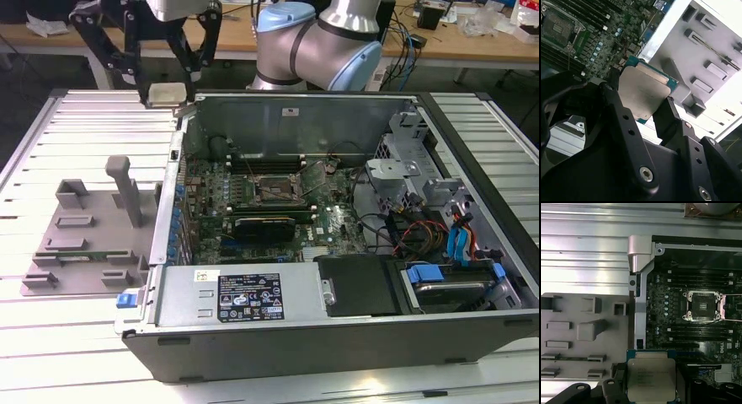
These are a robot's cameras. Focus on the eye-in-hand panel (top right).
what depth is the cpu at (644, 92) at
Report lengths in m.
Roughly 0.141 m
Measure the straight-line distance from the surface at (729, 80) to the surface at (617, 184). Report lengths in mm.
Roughly 449 mm
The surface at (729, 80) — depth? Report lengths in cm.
Roughly 44.1 cm
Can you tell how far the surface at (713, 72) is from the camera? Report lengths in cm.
Roughly 40.9 cm
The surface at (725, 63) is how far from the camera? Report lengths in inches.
Roughly 15.5 in
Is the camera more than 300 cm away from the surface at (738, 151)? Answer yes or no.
No
